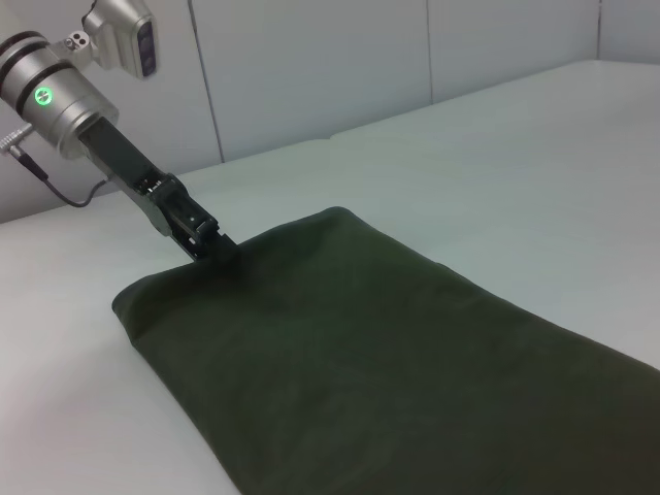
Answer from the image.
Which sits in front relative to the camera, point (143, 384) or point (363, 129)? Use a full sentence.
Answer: Of the two, point (143, 384) and point (363, 129), the one nearest the camera is point (143, 384).
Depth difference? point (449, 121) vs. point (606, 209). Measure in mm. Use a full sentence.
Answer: The camera's distance to point (449, 121) is greater than its distance to point (606, 209) by 367 mm.
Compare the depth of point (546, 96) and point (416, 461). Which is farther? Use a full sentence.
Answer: Ranking point (546, 96) and point (416, 461) by depth, the farther comes out as point (546, 96).
